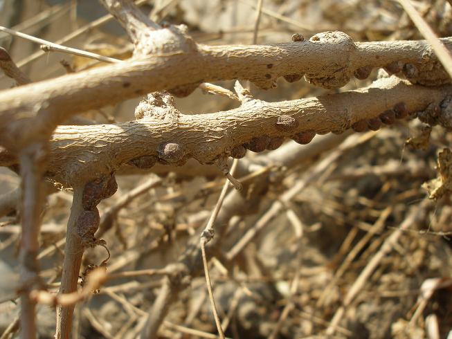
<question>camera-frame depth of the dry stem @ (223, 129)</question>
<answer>about 0.138 meters</answer>
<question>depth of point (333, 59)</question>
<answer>about 0.140 meters</answer>
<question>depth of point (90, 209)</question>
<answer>about 0.127 meters</answer>
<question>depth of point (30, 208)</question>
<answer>about 0.103 meters</answer>
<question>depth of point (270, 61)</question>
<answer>about 0.132 meters</answer>
